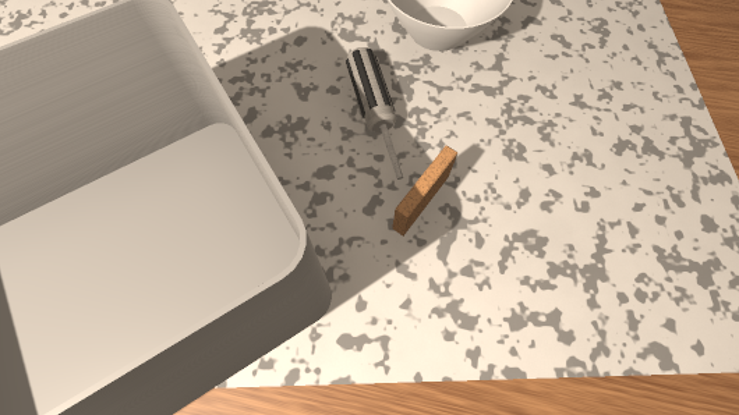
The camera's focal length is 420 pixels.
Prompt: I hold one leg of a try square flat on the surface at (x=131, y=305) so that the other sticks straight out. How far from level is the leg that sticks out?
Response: around 90 degrees

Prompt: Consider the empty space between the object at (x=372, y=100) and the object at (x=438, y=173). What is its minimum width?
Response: around 13 mm

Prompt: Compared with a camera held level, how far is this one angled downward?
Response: around 69 degrees

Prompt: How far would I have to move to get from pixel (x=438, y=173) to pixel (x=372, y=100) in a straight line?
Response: around 73 mm

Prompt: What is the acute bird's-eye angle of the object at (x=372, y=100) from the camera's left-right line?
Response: around 75 degrees

